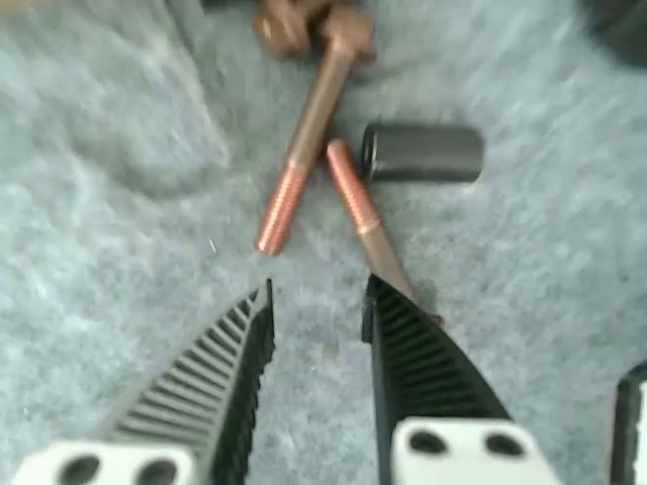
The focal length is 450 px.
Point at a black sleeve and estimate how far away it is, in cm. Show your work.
Location: (423, 153)
Opposite edges: (360, 152), (483, 152)
Size in the image = 483 − 360 = 123 px
True size ≈ 3.7 cm
Depth = focal length × true size ÷ size in the image = 450 × 3.7 ÷ 123 = 13.5 cm
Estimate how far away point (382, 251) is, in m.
0.148
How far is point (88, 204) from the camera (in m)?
0.143
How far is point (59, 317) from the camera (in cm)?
14.8
